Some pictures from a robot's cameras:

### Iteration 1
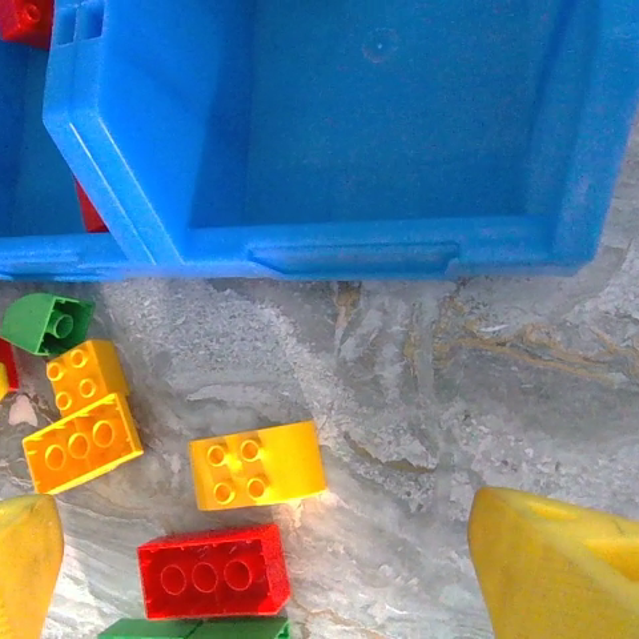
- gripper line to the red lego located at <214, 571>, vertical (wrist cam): down: 123 mm

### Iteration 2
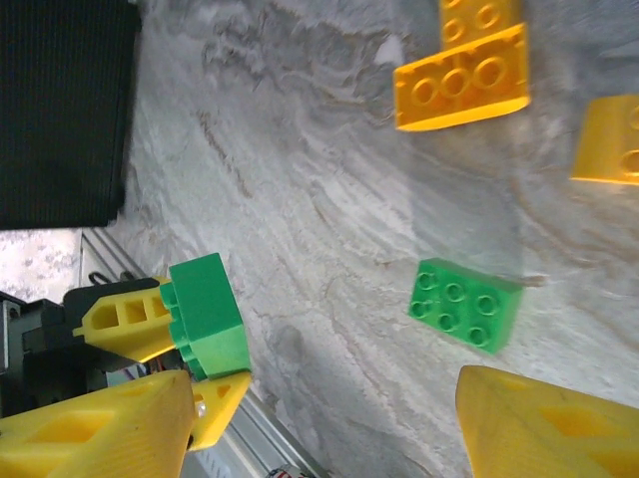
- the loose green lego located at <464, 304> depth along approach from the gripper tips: 86 mm

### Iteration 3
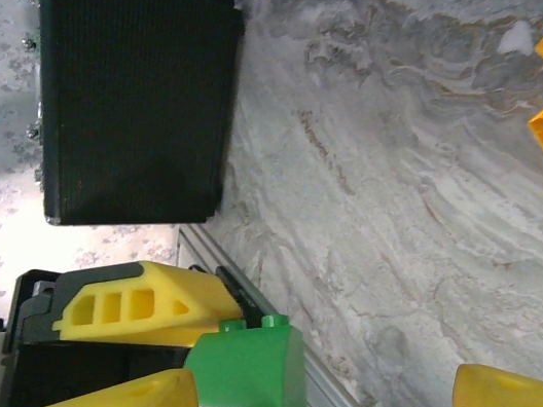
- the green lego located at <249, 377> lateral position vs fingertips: left: 21 mm
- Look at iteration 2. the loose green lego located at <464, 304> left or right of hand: right

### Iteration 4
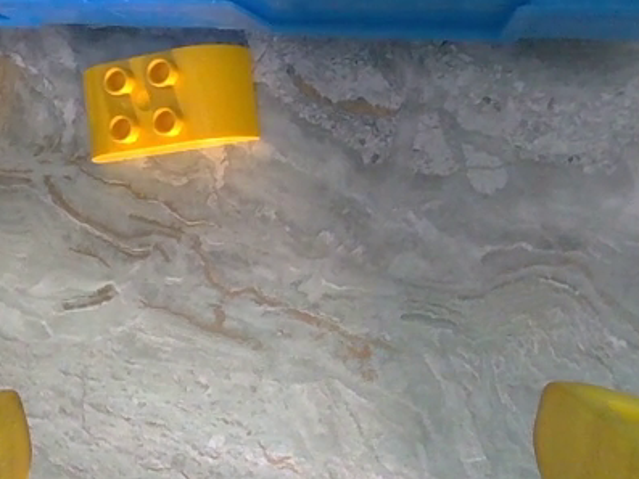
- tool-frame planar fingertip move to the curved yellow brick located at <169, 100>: left: 35 mm, then up: 8 mm

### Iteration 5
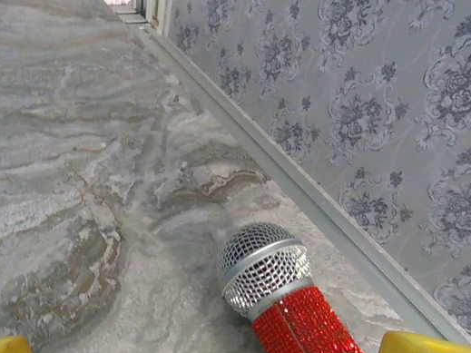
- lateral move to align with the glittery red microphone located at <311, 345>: right: 48 mm
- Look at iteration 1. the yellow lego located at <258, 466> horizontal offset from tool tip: left: 1 mm
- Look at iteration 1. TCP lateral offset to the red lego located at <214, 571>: left: 20 mm
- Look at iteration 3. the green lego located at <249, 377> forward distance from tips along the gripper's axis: 15 mm
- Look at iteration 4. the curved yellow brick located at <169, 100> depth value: 205 mm
